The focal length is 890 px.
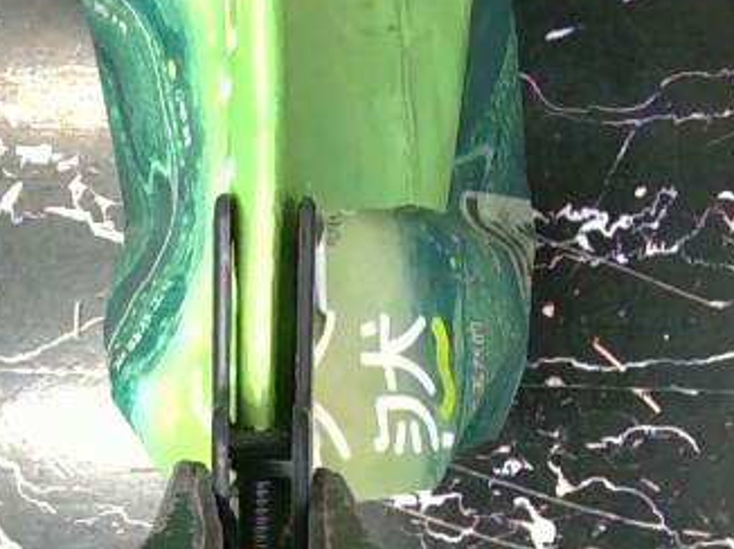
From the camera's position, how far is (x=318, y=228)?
18.2 cm

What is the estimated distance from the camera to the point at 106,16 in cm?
23.3

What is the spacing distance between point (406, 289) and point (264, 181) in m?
0.07

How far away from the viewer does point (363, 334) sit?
0.19 meters

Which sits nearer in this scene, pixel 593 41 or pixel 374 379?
pixel 374 379

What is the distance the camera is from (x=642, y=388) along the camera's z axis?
1.095 feet

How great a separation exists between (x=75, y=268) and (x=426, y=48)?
200 mm

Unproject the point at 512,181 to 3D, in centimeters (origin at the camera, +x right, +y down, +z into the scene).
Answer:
(4.3, -2.7, 27.7)

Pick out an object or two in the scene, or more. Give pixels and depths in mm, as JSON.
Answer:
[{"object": "black spring clip", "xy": [262, 534], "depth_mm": 129}, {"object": "pouch", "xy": [386, 102], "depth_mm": 190}]

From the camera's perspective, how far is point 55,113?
1.149 ft

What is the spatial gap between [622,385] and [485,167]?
118 millimetres

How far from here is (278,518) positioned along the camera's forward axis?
0.427ft

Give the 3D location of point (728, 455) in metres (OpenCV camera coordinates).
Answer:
(0.132, 0.067, 0.331)

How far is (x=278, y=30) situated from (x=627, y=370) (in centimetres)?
23.2

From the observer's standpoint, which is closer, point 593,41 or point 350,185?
point 350,185

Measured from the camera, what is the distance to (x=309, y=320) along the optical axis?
0.461 feet

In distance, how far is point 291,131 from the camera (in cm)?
17.7

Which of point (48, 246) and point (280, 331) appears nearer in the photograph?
point (280, 331)
